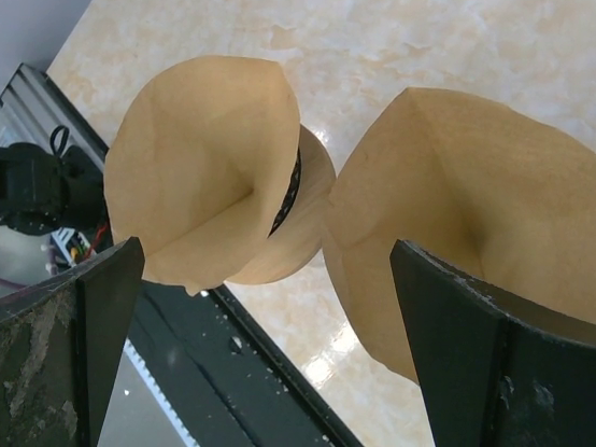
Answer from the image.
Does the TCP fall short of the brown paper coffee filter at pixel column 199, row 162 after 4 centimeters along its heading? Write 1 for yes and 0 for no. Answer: 1
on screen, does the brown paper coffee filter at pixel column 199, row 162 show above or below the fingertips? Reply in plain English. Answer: The brown paper coffee filter at pixel column 199, row 162 appears above the fingertips in the frame.
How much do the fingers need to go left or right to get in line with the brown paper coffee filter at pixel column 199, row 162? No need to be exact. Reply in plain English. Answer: Centering the tool tip on the brown paper coffee filter at pixel column 199, row 162 calls for a sideways translation of 4 centimeters left.
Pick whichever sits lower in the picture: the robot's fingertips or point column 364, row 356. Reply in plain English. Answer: Point column 364, row 356 is lower in the picture.
